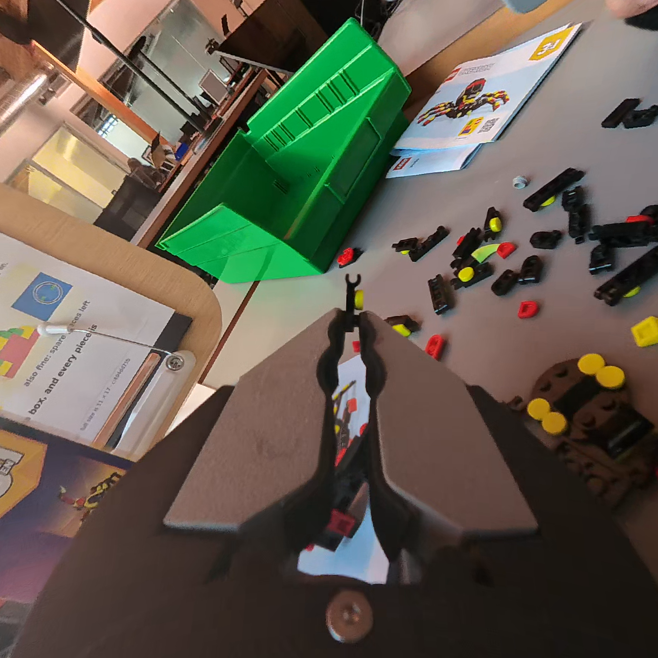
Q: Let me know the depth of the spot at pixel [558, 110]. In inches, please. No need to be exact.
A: The distance between the lens and the spot at pixel [558, 110] is 9 inches.
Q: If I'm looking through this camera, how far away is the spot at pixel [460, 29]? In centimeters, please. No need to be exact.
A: The distance between the lens and the spot at pixel [460, 29] is 36 centimeters.
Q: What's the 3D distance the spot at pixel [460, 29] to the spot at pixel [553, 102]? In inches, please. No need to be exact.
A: As the crow flies, the spot at pixel [460, 29] to the spot at pixel [553, 102] is 7 inches.
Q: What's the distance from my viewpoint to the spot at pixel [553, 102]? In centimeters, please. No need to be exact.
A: The spot at pixel [553, 102] lies at roughly 24 centimeters from the camera.
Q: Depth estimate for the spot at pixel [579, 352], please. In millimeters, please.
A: The distance between the lens and the spot at pixel [579, 352] is 142 millimeters.
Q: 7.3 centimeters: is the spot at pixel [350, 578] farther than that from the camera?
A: Yes
